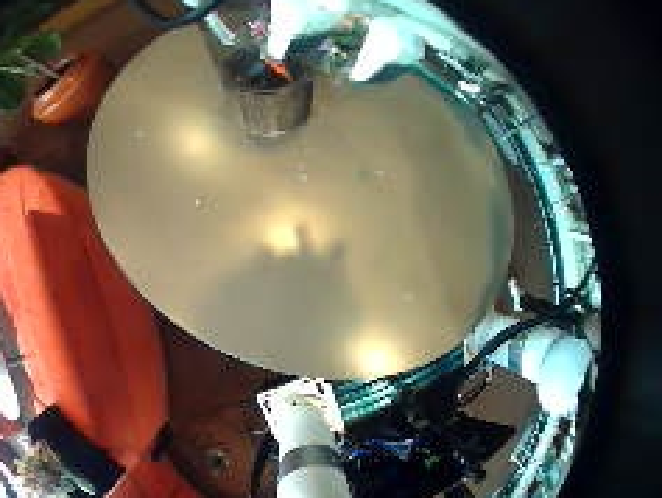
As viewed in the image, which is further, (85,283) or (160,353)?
(160,353)

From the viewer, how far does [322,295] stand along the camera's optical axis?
29.0cm

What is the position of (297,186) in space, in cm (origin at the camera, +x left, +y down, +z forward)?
(4.1, -8.7, 30.2)

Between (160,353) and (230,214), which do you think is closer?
(230,214)

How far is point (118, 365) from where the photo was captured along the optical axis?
1.269ft

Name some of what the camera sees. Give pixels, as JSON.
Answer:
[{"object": "vase", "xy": [275, 104]}]

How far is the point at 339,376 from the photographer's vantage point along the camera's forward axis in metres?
0.28

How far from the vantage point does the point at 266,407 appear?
0.964 feet

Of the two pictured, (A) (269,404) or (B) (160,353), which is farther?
(B) (160,353)

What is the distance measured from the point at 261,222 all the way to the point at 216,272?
3.64 inches

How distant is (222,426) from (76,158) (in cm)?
200.6

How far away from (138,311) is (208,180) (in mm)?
781

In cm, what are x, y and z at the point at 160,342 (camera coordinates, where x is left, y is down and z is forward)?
(79.9, 42.8, 70.4)

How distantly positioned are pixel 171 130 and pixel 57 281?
586 mm

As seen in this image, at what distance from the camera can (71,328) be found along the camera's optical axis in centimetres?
24.8

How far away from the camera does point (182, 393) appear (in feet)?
2.40

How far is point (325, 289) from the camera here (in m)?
0.29

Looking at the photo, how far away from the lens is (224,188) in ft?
0.90
